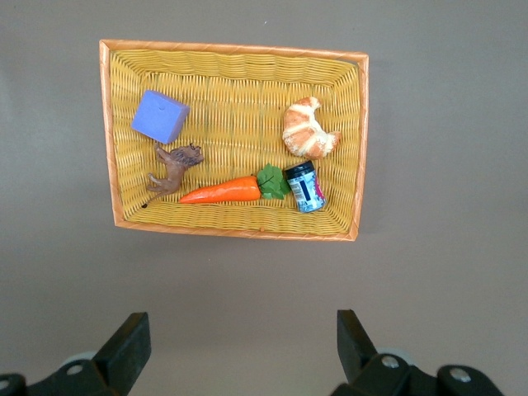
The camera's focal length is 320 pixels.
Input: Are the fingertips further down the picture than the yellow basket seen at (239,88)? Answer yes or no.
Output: Yes
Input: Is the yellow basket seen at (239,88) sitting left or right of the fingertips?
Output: Left
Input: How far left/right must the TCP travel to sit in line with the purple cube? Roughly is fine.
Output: Left: 14 centimetres
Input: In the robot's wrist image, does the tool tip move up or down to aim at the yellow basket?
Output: Up
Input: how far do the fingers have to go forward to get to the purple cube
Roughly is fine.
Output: 34 centimetres
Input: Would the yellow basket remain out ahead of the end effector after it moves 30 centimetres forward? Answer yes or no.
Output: Yes
